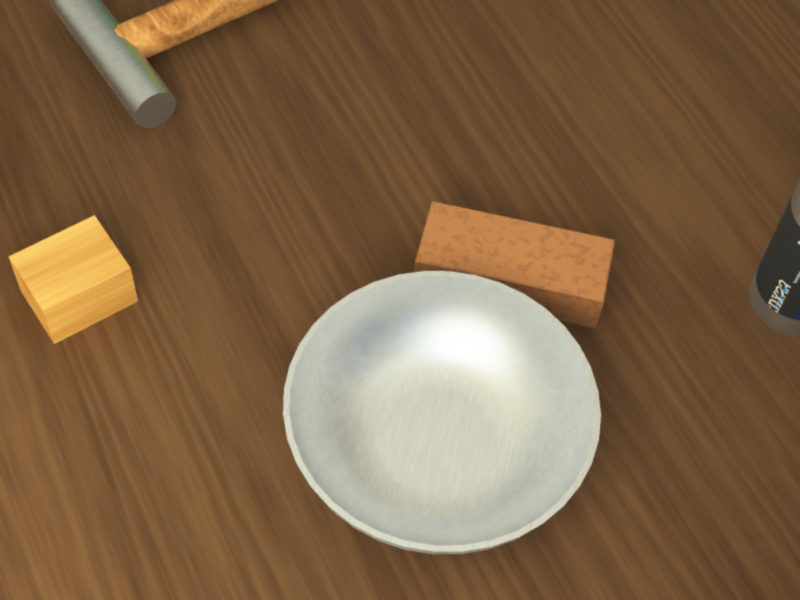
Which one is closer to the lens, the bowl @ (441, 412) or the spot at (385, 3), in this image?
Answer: the bowl @ (441, 412)
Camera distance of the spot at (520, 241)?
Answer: roughly 731 mm
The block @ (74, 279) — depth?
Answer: roughly 702 mm
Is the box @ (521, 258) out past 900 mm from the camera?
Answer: no
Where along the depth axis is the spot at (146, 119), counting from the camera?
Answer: roughly 790 mm
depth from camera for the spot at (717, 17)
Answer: roughly 867 mm
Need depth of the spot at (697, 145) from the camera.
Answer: roughly 809 mm
